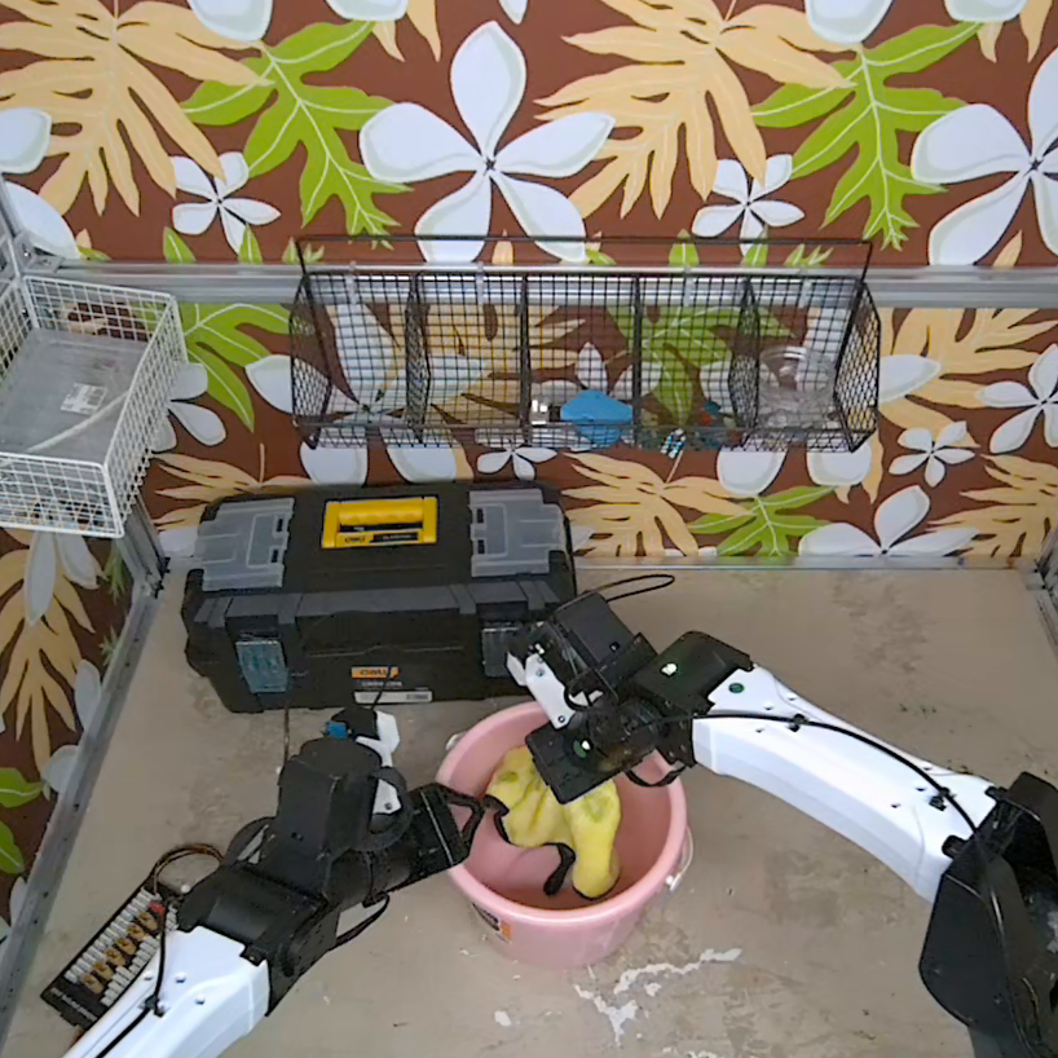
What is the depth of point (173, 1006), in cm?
51.5
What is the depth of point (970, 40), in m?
0.797
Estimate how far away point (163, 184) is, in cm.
89.5
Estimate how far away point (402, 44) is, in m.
0.800
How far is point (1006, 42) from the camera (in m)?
0.798
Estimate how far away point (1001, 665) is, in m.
1.136
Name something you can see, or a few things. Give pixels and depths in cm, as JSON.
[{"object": "blue object in black basket", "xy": [600, 415], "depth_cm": 96.3}, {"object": "black plastic toolbox", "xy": [357, 590], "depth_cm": 96.6}]
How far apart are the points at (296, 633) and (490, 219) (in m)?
0.449
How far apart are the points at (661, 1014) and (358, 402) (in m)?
0.734
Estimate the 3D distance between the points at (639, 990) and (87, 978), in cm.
50.9
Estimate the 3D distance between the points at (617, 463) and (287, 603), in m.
0.438
